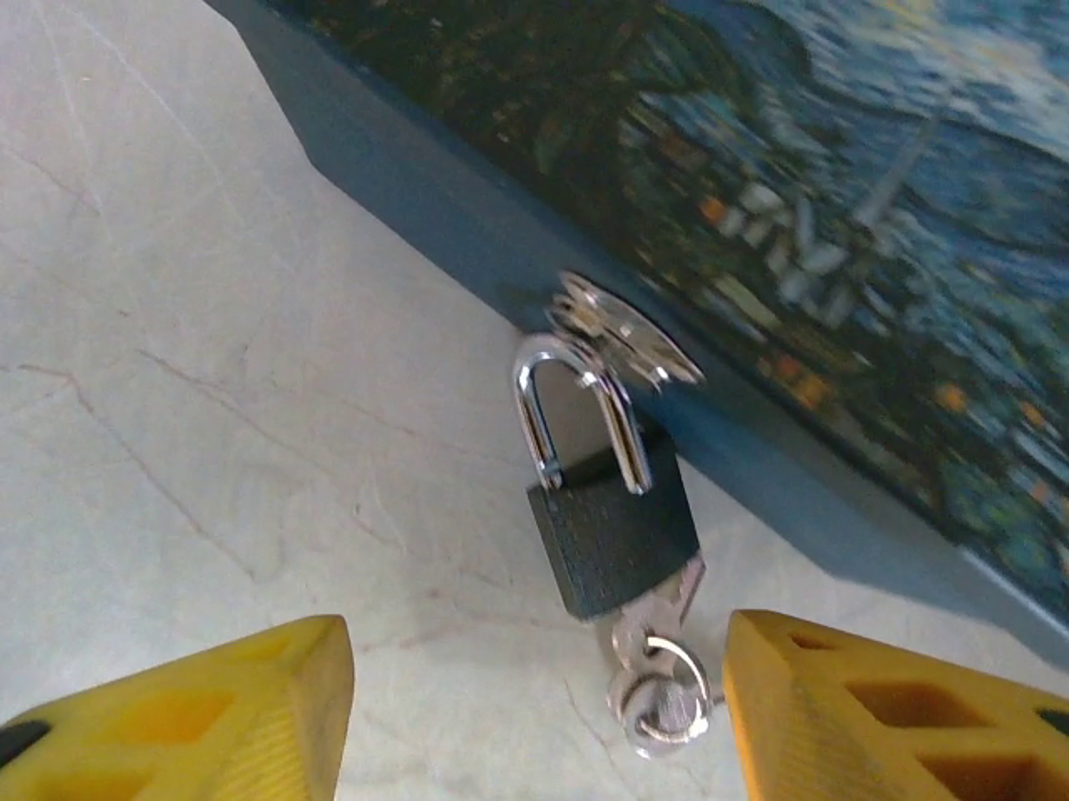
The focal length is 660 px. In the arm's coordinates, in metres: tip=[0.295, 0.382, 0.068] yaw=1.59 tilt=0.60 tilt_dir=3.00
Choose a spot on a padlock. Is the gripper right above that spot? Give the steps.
Padlock: at (613, 518)
Where the gripper would land: (511, 595)
Offset right in the image ≈ 0.018 m
Offset up in the image ≈ 0.018 m
Image right, in the arm's axes = (cos(yaw), sin(yaw)) = (cos(1.59), sin(1.59)) = (-0.019, 1.000)
Image up, in the arm's axes = (-sin(yaw), cos(yaw)) = (-1.000, -0.019)
Move = offset right × image right + offset up × image up = 0.018 × (-0.019, 1.000) + 0.018 × (-1.000, -0.019) = (-0.018, 0.018) m
Goal = tip + move = (0.295, 0.382) + (-0.018, 0.018) = (0.277, 0.400) m
Distance to move = √((-0.018)² + 0.018²) = 0.025 m
Lined up (within 0.02 m)? 0.025 ≥ 0.02, so no
